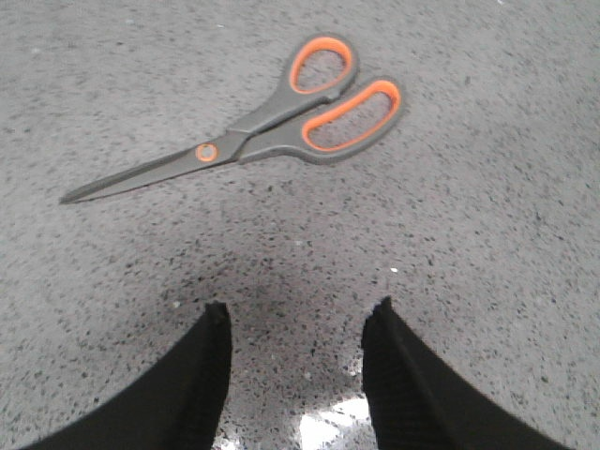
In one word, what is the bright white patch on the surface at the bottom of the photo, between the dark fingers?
Glare

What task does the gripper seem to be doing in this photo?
It seems to be getting ready to pick up a pair of scissors from a speckled surface.

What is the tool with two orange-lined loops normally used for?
Cutting paper or fabric

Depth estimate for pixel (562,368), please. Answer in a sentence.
Its depth is about 248 millimeters.

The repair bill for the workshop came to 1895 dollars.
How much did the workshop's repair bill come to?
The repair bill came to 1895 dollars.

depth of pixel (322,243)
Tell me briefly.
Somewhere near 258 millimeters.

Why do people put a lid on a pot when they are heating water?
A lid keeps the heat in, so the water boils faster.

